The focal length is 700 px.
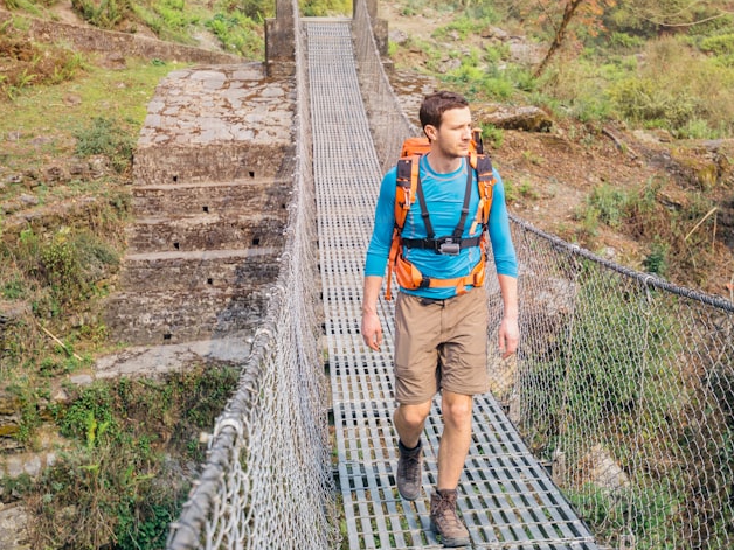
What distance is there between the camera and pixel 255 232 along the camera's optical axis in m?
7.85

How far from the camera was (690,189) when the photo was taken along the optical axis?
8.90m

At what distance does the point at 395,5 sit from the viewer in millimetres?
19204

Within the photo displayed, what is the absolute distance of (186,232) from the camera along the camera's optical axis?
25.4 ft

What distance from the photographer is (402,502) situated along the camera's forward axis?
3.02 meters

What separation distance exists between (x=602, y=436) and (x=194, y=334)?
4719 mm

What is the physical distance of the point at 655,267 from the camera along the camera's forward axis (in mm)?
7131

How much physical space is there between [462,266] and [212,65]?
32.5 feet

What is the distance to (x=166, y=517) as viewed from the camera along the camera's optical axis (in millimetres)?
6177

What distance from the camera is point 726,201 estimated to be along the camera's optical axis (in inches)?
338

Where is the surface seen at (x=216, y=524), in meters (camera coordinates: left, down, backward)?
(0.31, 0.53, -1.55)

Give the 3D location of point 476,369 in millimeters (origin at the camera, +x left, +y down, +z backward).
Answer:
(-409, 351, -2599)

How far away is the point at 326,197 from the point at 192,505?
5.40 m

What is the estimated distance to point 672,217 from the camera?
8.11 metres

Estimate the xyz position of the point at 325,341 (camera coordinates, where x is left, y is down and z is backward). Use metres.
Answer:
(0.25, 0.42, -4.50)

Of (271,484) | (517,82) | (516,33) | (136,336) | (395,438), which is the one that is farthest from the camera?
(516,33)

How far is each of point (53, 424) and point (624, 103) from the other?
10.2 meters

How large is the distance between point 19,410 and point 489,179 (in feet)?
17.5

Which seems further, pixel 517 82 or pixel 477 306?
pixel 517 82

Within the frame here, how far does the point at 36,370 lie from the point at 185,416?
53.9 inches

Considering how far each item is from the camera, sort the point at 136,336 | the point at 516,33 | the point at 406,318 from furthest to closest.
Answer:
the point at 516,33
the point at 136,336
the point at 406,318

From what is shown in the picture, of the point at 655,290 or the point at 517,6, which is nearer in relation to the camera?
the point at 655,290
